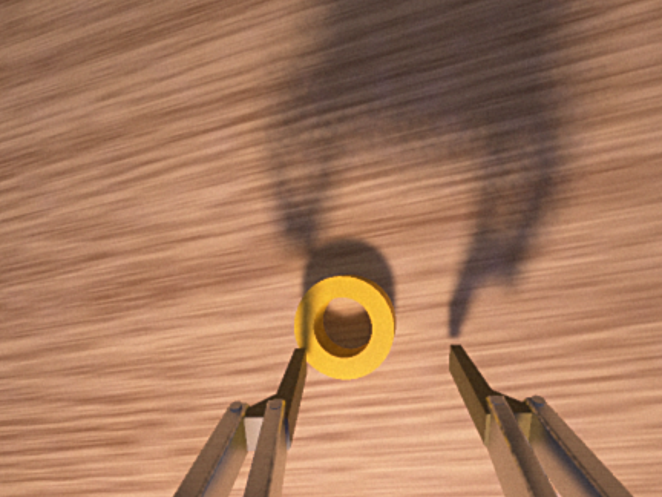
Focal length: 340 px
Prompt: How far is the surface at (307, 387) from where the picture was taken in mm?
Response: 206 mm

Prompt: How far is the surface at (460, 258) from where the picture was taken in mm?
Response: 186 mm

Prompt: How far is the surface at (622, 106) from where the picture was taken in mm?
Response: 168 mm

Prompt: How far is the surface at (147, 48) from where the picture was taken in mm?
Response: 240 mm

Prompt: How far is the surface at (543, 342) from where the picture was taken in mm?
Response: 175 mm

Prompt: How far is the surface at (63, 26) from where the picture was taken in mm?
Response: 258 mm

